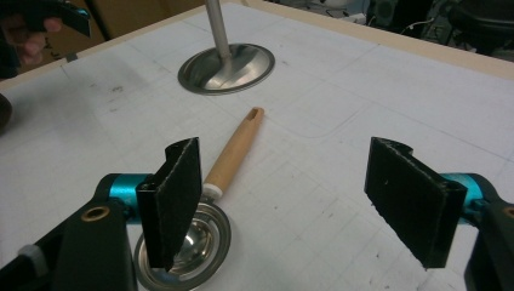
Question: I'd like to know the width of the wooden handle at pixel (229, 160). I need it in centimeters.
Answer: roughly 2.1cm

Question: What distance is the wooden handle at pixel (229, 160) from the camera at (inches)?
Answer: roughly 9.5in

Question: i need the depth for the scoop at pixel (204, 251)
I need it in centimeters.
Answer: roughly 18.9cm

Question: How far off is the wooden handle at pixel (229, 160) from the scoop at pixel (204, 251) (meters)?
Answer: roughly 0.082m

